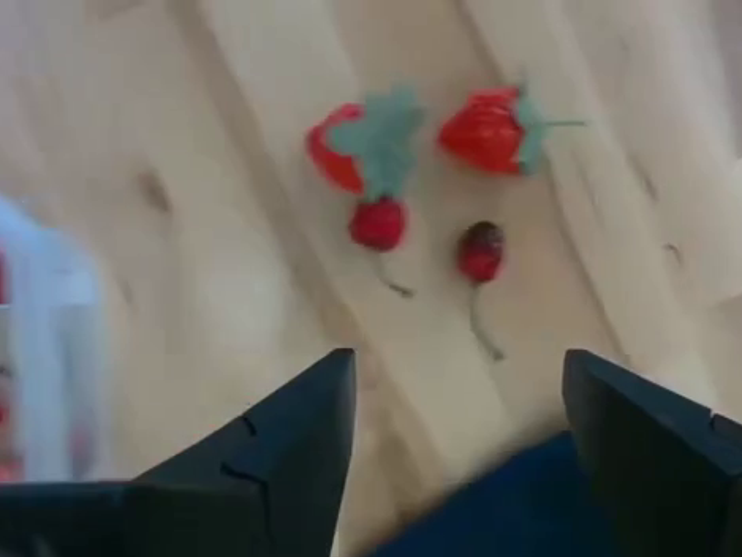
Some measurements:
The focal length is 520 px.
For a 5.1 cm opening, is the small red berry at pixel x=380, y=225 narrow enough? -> yep
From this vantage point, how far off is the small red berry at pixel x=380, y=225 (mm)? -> 196
